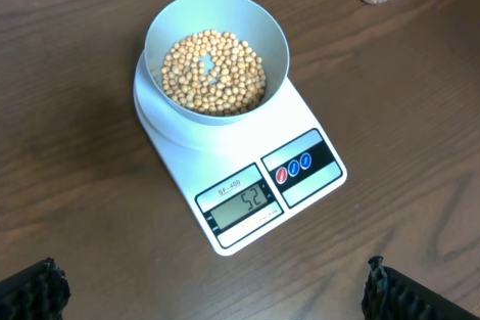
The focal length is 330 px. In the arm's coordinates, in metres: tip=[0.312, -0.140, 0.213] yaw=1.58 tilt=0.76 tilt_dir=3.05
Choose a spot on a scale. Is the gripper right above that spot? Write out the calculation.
Scale: at (307, 111)
Where the gripper would land: (194, 274)
Gap right in the picture ~ 0.108 m
Gap up in the picture ~ 0.155 m
Picture right, in the arm's axes = (cos(yaw), sin(yaw)) = (cos(1.58), sin(1.58)) = (-0.009, 1.000)
Picture up, in the arm's axes = (-sin(yaw), cos(yaw)) = (-1.000, -0.009)
Move = gap right * picture right + gap up * picture up = 0.108 * (-0.009, 1.000) + 0.155 * (-1.000, -0.009) = (-0.156, 0.107) m
New position = tip + move = (0.312, -0.140) + (-0.156, 0.107) = (0.156, -0.033) m
Distance to move = sqrt((-0.156)**2 + 0.107**2) = 0.189 m
Lined up (within 0.02 m)? 0.189 >= 0.02, so no
